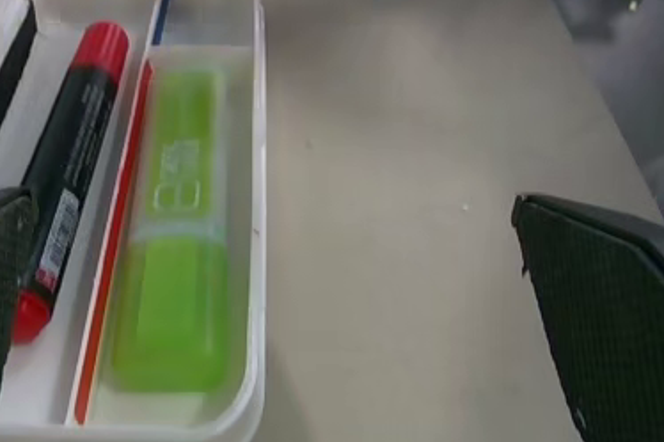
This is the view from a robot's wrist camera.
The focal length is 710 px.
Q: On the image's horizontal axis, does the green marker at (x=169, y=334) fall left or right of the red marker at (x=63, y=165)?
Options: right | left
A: right
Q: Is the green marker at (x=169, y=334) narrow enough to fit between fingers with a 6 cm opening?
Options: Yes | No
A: Yes
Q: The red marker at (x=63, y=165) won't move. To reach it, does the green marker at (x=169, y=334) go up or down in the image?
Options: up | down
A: up
